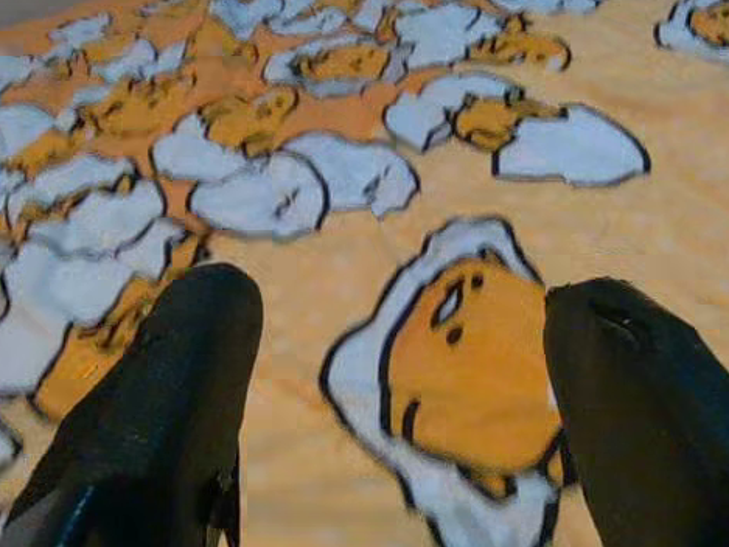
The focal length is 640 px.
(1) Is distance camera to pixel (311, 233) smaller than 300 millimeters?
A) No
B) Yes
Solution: A
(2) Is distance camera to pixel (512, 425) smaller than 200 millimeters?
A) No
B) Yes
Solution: A
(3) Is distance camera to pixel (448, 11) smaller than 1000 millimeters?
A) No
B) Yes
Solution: B
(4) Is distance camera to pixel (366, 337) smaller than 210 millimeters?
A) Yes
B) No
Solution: B
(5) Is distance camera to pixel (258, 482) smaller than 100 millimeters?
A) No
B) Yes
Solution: A
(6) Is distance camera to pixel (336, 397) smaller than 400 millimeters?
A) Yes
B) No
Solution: A
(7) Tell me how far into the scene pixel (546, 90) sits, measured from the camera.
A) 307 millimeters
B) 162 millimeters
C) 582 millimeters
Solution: C
